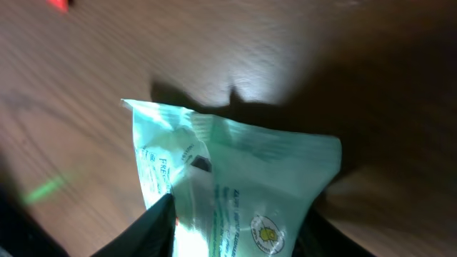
Operator: For the fingers to point straight at the white-green wipes packet, how much horizontal and vertical travel is needed? In cm, please. Number only. Positive means left and up.
Robot: -0.7, 2.4
